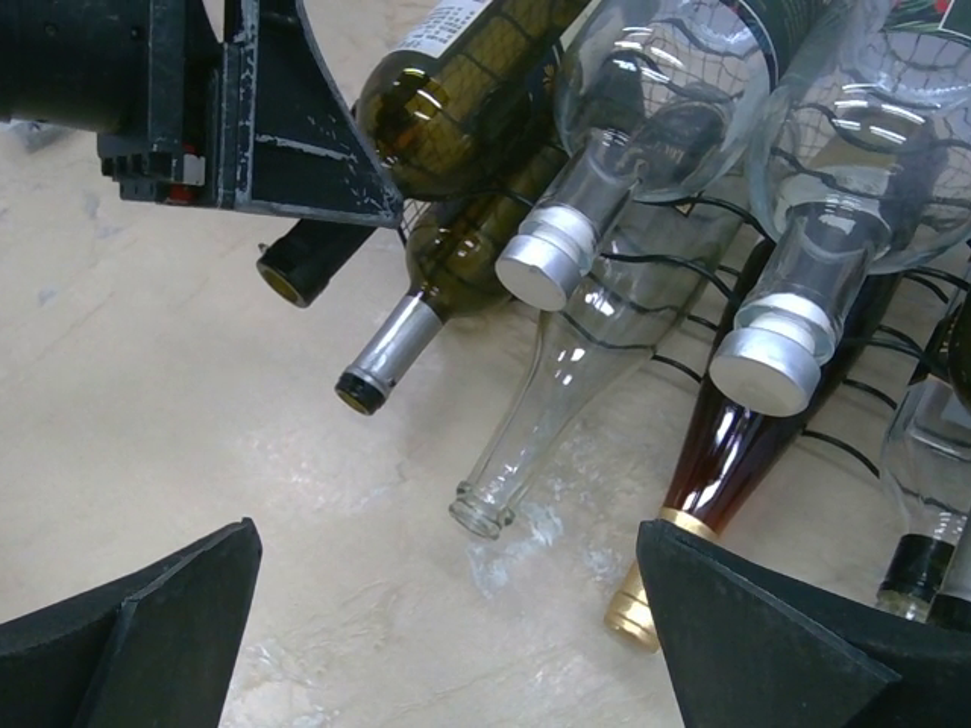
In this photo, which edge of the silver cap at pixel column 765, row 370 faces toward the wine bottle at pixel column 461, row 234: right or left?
left
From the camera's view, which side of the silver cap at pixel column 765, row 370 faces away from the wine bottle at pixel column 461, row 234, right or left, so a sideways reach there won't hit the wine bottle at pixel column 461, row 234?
right
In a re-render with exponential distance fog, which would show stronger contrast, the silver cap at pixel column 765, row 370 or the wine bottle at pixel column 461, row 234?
the silver cap
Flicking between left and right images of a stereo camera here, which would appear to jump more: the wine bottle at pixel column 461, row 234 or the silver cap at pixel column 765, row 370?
the silver cap
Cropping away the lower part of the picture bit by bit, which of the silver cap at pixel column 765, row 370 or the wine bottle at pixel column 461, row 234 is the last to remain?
the wine bottle
